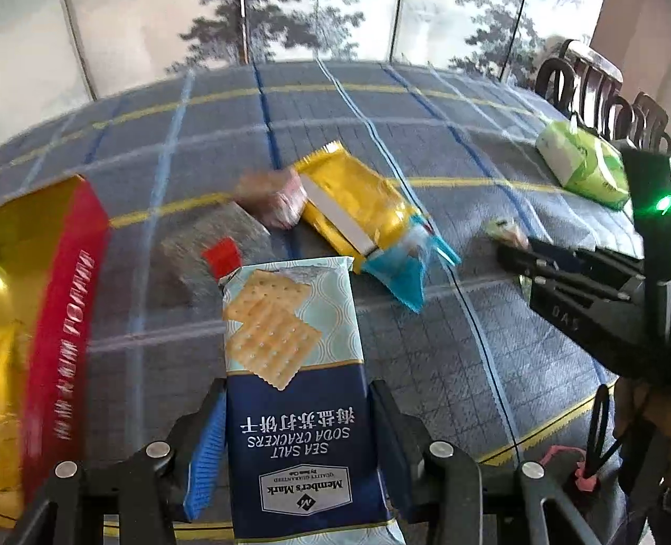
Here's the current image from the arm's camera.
- depth to the surface at (418,336) (mm): 181
- the surface at (493,342) observed depth (mm): 183
- Distance (the surface at (393,474), the surface at (144,306)) (mm): 168
